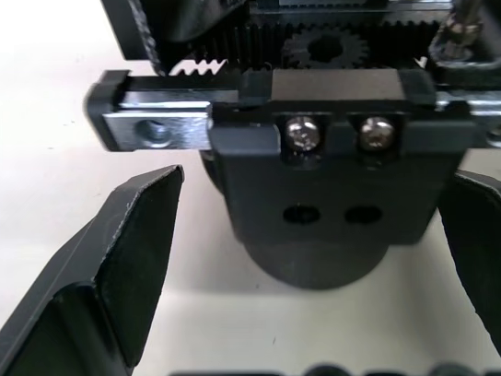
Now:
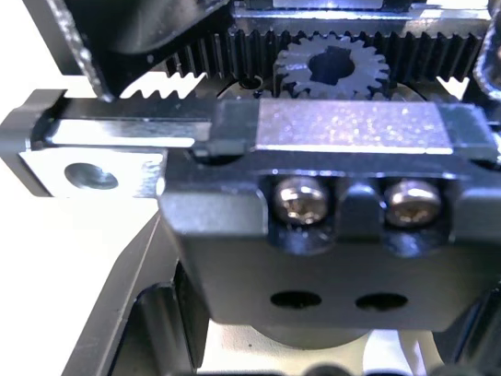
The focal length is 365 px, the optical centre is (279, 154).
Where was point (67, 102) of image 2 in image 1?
[131, 80]
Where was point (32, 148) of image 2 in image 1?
[112, 111]
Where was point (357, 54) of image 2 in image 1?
[345, 40]
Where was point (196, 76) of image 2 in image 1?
[219, 62]
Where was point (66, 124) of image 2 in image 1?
[133, 95]
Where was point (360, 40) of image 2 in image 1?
[347, 29]
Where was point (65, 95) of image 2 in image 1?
[129, 74]
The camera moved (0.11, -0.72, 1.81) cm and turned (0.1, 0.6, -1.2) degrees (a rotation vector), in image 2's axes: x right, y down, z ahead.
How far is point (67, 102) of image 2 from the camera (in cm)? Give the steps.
Match in image 1: (131, 80)
Lens distortion: small
With the camera's turn undone = (131, 80) rotated by (-0.1, -0.6, 1.2) degrees = (128, 77)
Disparity in x = 128 - 67 = 61 px
Pixels from centre = 128 - 279 = -151 px
Depth = (focal length * move right - pixels from centre * move ahead) / disparity = (365 * 0.11 - (-151) * 1.81) / 61 = (40.15 - (-273.31)) / 61 = 313.46 / 61 = 5.1 cm
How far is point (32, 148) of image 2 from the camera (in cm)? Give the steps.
Match in image 1: (112, 111)
Lens distortion: small
With the camera's turn undone = (112, 111) rotated by (-0.1, -0.6, 1.2) degrees = (108, 108)
Disparity in x = 108 - 32 = 76 px
Pixels from centre = 108 - 279 = -171 px
Depth = (focal length * move right - pixels from centre * move ahead) / disparity = (365 * 0.11 - (-171) * 1.81) / 76 = (40.15 - (-309.51)) / 76 = 349.66 / 76 = 4.6 cm
